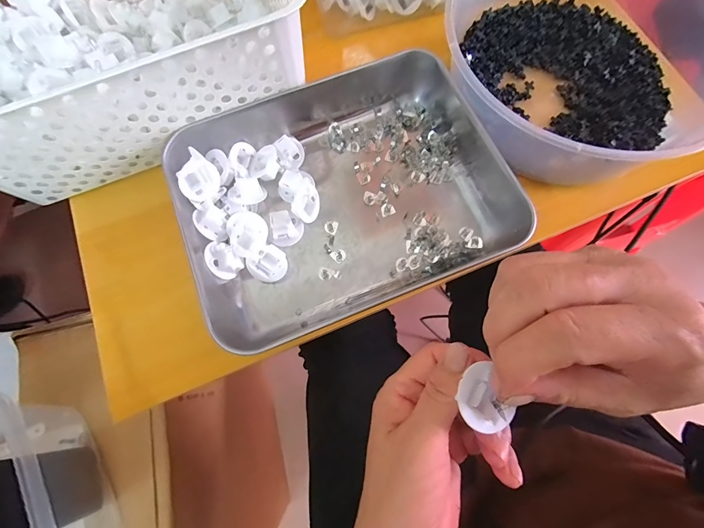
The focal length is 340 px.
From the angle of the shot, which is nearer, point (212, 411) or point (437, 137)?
point (437, 137)

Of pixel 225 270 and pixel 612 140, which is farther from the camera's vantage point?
pixel 612 140

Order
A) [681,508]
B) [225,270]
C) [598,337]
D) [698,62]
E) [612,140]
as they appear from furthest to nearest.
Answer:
1. [698,62]
2. [612,140]
3. [225,270]
4. [681,508]
5. [598,337]

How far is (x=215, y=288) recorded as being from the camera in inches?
10.23

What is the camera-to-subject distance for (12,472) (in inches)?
8.83

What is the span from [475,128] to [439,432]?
0.235 meters

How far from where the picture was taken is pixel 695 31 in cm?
37.4

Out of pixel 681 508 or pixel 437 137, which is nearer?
pixel 681 508

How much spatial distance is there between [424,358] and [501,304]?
0.068 meters

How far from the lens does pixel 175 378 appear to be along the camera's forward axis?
11.37 inches

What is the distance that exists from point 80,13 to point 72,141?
0.548 ft

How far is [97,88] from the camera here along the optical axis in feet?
0.733

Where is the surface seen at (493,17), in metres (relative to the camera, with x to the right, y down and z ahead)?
(0.141, -0.246, 0.340)

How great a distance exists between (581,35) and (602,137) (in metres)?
0.116

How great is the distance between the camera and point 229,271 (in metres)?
0.279

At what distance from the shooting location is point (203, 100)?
265mm

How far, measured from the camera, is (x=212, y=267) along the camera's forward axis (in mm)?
268

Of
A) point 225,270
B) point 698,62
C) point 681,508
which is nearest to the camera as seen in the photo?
point 681,508

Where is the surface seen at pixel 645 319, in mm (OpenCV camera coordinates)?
(106, 20, 123)

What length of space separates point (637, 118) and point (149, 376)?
1.604 ft

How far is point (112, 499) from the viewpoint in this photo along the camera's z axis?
11.64 inches

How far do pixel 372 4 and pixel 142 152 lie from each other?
0.282 meters

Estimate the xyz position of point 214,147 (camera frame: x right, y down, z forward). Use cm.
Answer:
(-12.4, -10.5, 30.7)
